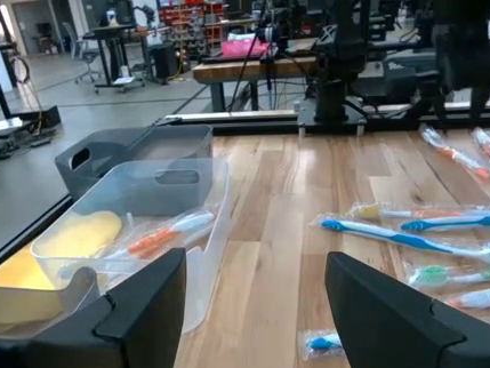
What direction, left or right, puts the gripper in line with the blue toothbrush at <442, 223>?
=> right
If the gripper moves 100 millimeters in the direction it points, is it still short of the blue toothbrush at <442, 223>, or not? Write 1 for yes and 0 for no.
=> 1
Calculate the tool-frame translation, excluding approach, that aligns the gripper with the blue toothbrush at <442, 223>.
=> 221 millimeters right, then 93 millimeters down
